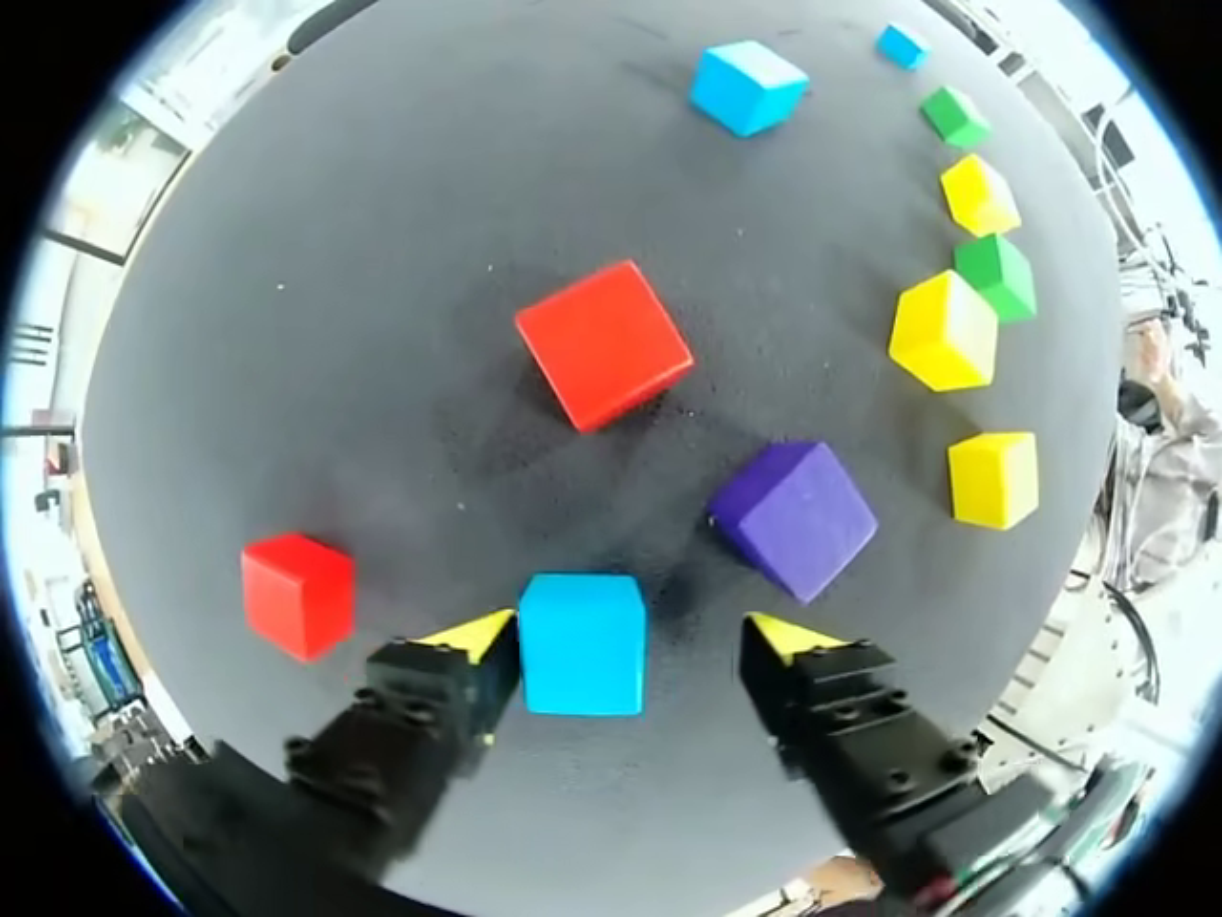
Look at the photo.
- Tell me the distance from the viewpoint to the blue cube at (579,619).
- approximately 87 millimeters
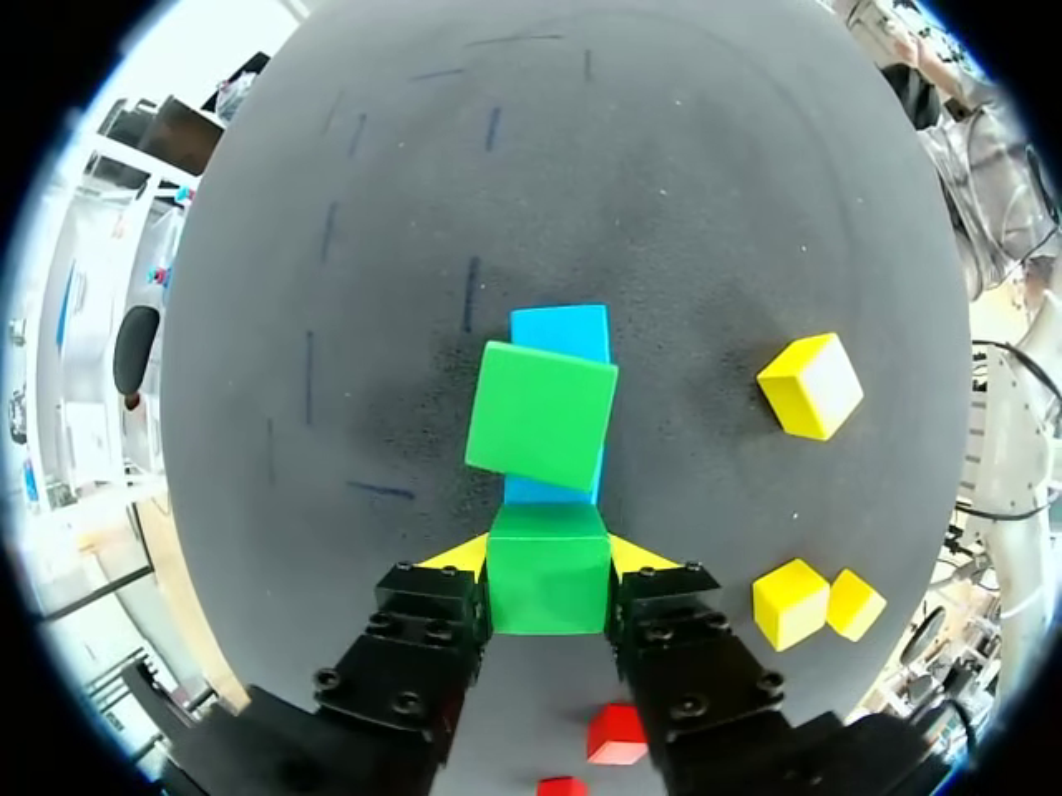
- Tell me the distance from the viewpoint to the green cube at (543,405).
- approximately 76 millimeters
